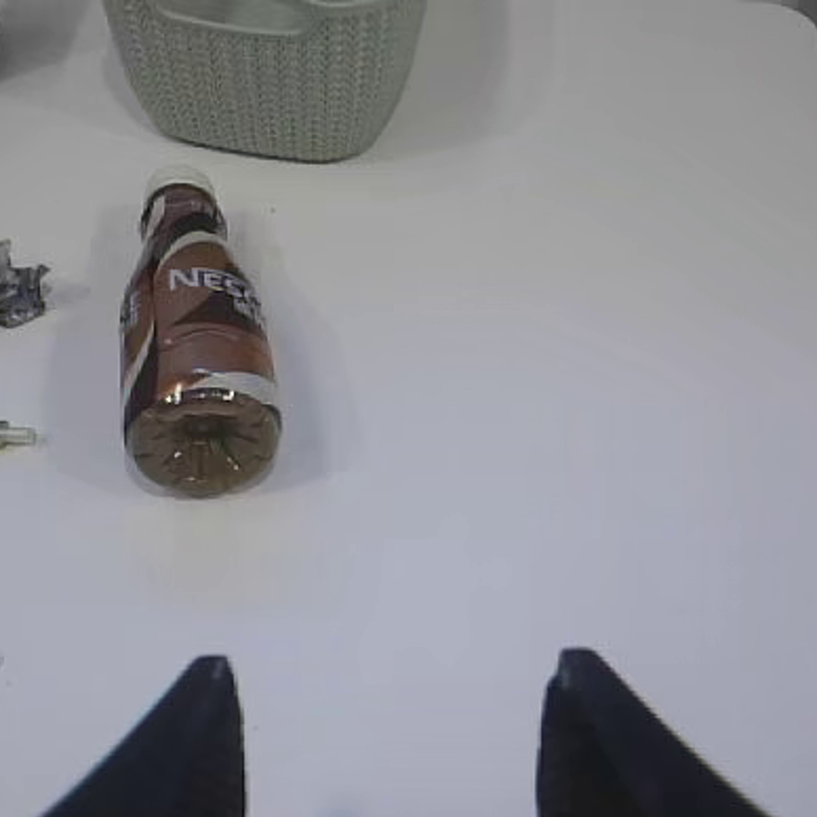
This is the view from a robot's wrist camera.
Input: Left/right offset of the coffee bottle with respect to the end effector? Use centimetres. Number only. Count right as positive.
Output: -6.2
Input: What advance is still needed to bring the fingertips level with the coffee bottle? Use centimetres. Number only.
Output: 24.5
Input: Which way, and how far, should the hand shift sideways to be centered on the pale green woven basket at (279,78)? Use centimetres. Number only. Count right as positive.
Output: -4.3
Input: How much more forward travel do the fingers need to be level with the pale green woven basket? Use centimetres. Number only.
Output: 42.3
